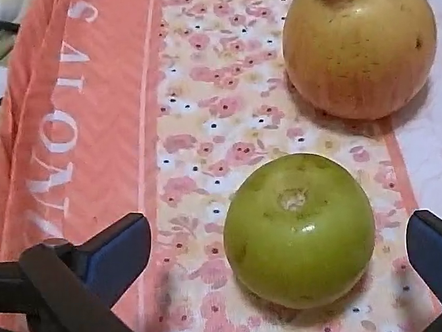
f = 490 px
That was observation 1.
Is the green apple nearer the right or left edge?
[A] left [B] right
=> B
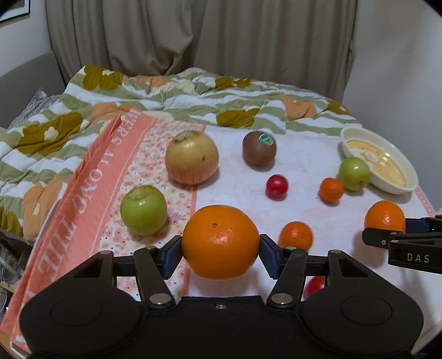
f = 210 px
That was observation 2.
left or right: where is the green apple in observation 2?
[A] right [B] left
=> B
